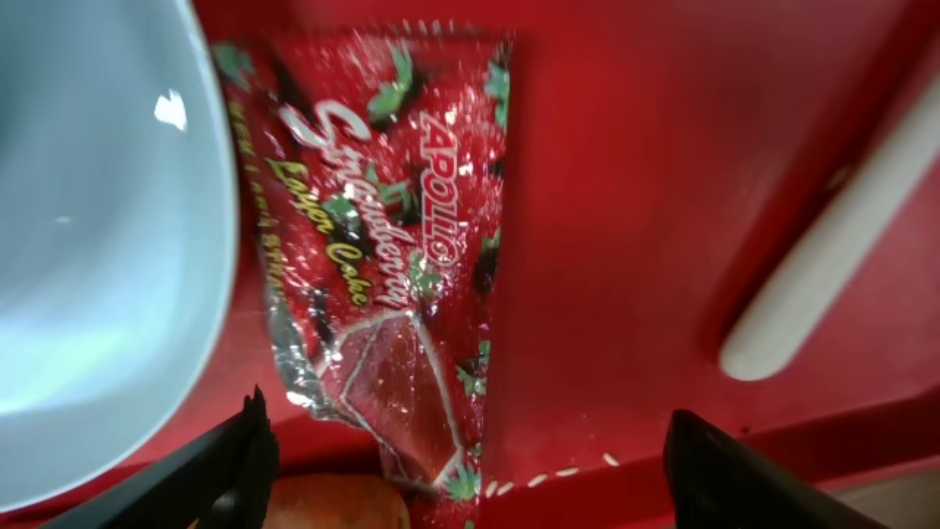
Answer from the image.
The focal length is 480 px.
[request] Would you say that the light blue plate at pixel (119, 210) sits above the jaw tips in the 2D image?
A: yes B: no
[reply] A
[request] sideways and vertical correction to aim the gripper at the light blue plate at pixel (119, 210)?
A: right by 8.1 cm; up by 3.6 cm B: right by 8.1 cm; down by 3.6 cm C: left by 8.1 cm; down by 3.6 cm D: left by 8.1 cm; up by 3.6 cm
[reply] D
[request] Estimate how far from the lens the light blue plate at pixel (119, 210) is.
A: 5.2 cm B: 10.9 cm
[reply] B
